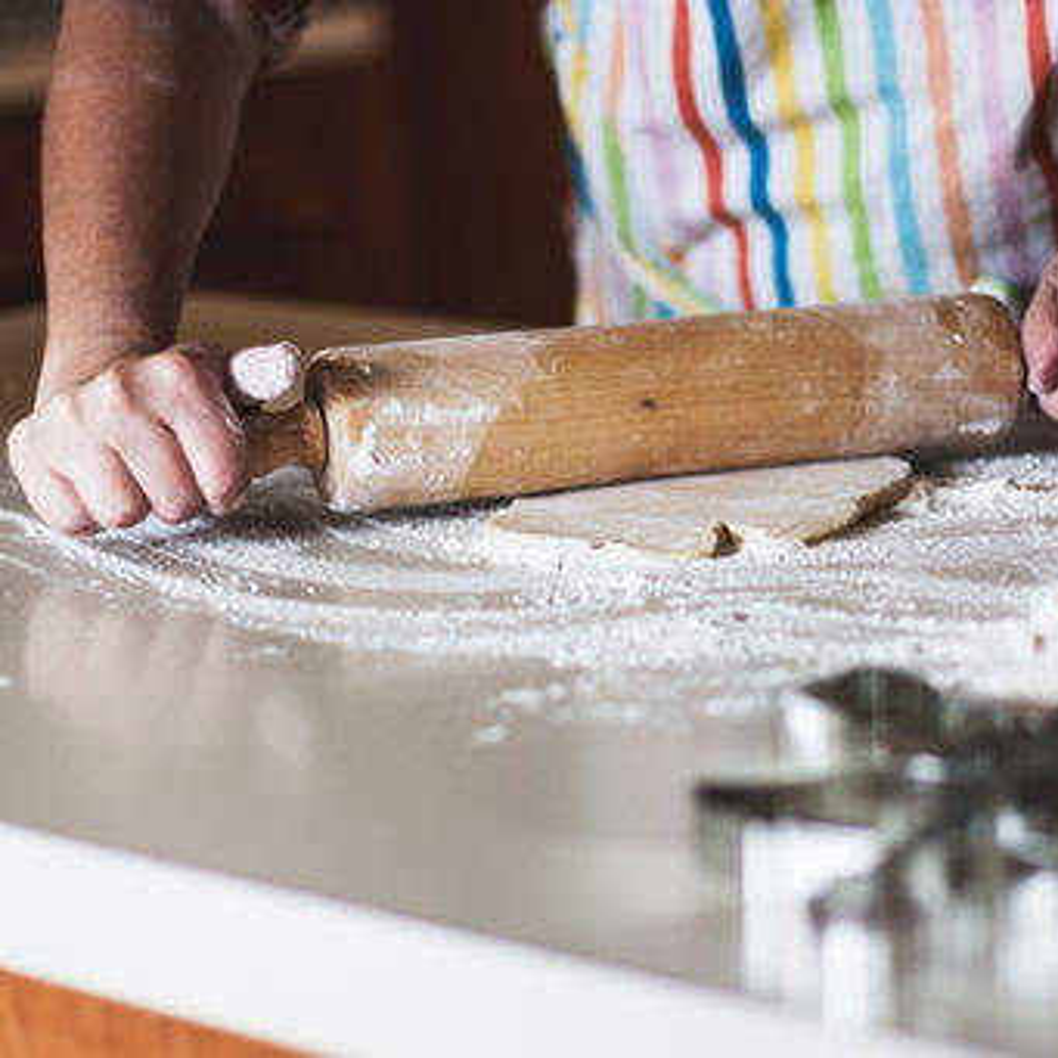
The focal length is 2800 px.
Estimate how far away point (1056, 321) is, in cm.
110.0
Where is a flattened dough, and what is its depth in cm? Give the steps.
Location: (715, 507)
Edges: (488, 529), (907, 488)
Size in pixels = sqrt((907 - 488)^2 + (529 - 488)^2) = 421 px
True size ≈ 15.7 cm
Distance = focal length * true size / size in pixels = 2800 * 15.7 / 421 = 104.4 cm
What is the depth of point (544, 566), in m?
0.999
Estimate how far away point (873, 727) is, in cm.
81.2
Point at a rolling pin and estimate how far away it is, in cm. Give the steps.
Location: (643, 401)
Edges: (252, 439), (1016, 364)
Size in pixels = sqrt((1016 - 252)^2 + (439 - 364)^2) = 768 px
True size ≈ 29.3 cm
Distance = focal length * true size / size in pixels = 2800 * 29.3 / 768 = 106.8 cm
